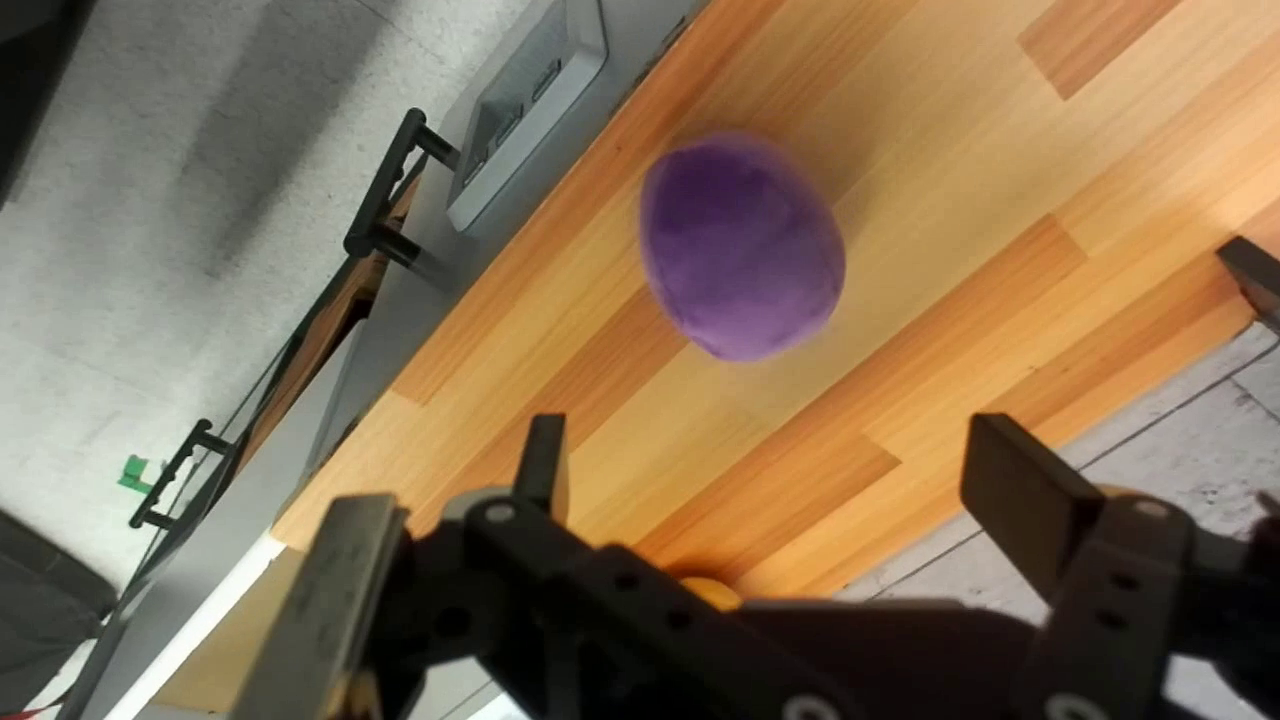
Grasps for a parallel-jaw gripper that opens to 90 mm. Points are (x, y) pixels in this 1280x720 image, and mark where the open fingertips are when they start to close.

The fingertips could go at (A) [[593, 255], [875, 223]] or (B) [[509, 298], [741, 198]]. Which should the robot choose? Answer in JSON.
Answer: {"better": "A", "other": "finger_hits_object"}

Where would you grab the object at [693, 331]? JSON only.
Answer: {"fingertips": [[617, 282], [858, 184]]}

